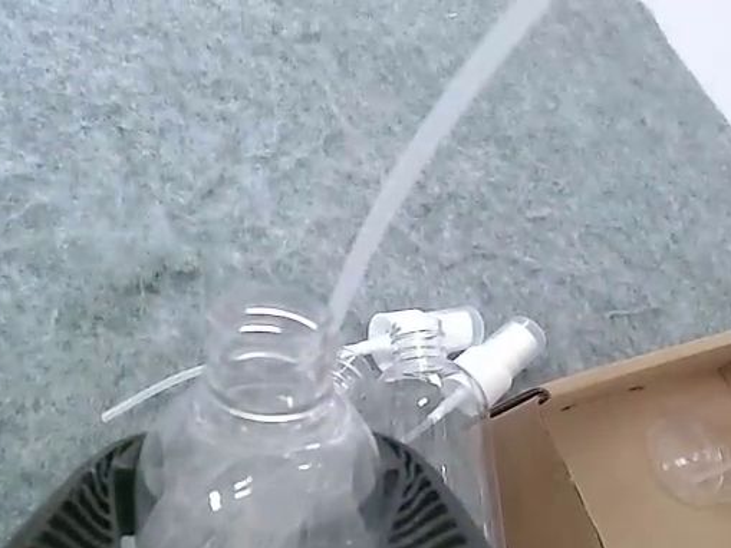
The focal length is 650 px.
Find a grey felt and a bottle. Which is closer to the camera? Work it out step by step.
Grey felt: at (48, 172), depth ≈ 24.0 cm
Bottle: at (257, 522), depth ≈ 12.1 cm
Depths: 12.1 < 24.0
Closer to the camera: bottle
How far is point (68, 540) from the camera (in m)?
0.097
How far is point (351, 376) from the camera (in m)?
0.219
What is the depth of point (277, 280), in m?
0.251
